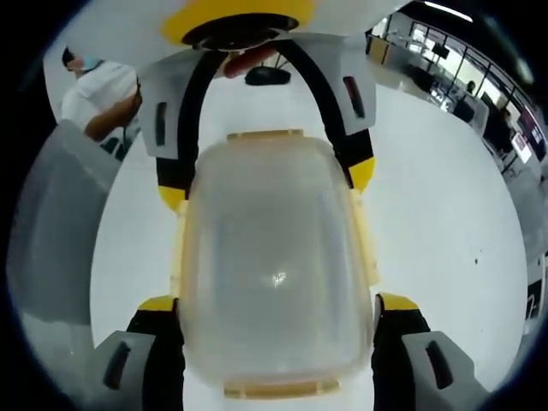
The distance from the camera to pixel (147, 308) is 6.9 cm.
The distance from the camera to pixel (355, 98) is 7.5 cm.
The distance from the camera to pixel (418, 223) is 17.9 cm.
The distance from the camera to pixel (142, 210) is 18.8 cm.
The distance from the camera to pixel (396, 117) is 28.6 cm.
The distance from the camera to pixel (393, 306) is 7.4 cm.
